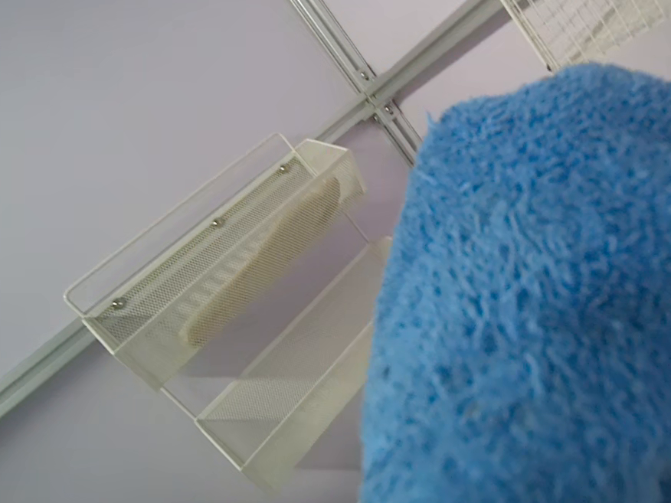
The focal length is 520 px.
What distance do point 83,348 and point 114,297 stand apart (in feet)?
0.20

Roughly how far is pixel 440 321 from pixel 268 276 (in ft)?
1.98

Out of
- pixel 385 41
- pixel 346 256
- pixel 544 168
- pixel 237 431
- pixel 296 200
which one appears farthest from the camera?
pixel 346 256

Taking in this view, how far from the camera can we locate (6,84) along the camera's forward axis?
2.322 feet

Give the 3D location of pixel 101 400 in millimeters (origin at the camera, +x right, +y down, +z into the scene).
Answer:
(-259, 161, 712)

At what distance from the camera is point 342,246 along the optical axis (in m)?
0.81

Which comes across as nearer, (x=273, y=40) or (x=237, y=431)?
(x=237, y=431)

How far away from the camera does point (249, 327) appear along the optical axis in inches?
30.05

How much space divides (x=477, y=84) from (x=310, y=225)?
281 mm

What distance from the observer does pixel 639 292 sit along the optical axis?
0.05 meters

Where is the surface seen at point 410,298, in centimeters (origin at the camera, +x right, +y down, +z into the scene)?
(1.0, 0.6, 6.6)

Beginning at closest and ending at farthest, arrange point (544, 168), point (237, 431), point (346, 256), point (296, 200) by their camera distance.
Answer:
point (544, 168) < point (296, 200) < point (237, 431) < point (346, 256)

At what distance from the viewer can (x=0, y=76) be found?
2.318ft

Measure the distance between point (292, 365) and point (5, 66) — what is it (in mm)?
460

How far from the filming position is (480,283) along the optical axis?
0.196ft

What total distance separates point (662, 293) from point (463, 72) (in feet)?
2.23

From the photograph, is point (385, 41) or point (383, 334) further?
point (385, 41)

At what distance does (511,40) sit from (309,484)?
2.051ft

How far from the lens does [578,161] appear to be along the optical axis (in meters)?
0.06

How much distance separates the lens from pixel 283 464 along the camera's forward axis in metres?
0.64

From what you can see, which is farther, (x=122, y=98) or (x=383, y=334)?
(x=122, y=98)

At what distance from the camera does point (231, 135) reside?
78.6 centimetres

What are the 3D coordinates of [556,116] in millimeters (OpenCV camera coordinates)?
(31, -18, 67)
